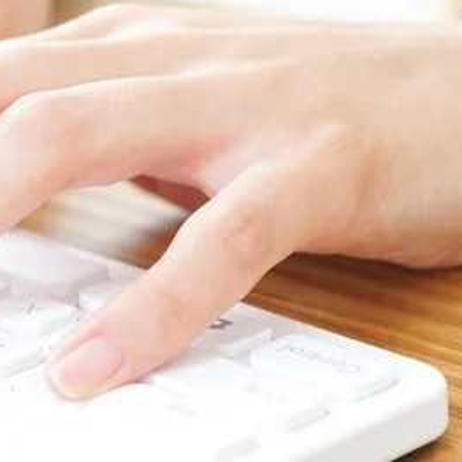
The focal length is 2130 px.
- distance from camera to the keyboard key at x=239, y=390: 38.2 centimeters
